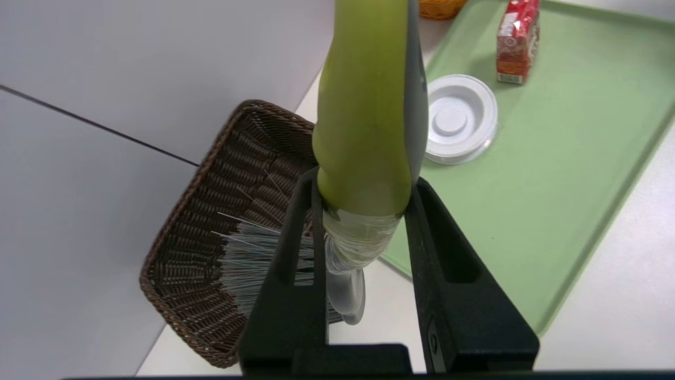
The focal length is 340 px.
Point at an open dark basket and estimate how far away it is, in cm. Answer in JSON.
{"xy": [211, 210], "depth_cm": 48.3}
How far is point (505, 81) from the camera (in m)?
0.419
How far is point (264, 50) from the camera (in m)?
0.456
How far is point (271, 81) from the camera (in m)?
0.490
